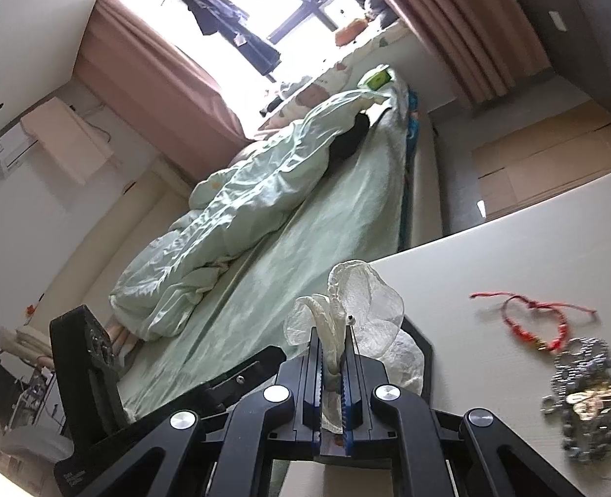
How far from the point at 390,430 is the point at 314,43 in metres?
2.866

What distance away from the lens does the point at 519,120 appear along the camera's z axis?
1.042 meters

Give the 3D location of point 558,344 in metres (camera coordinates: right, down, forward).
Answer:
(0.185, 0.069, 0.154)

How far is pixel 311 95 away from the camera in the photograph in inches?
67.63

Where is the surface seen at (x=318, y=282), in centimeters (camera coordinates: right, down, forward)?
(1.9, 5.1, 46.2)

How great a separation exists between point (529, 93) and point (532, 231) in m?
1.492

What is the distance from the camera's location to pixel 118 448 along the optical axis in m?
0.101

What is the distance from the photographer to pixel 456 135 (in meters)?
1.353

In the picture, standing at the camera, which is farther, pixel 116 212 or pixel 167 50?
pixel 116 212

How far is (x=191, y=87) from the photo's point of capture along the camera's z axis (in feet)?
5.703

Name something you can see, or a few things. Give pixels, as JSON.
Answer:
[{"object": "red cord bracelet", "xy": [531, 320]}, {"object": "white organza pouch", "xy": [357, 308]}]

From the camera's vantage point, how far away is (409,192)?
0.803 meters

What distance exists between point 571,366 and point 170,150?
2.626m

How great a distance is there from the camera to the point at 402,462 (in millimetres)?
50

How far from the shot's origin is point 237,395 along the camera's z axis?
15.5 centimetres

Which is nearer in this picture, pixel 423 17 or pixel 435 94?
pixel 423 17

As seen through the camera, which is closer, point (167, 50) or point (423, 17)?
point (423, 17)

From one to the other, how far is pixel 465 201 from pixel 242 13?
2.195 meters
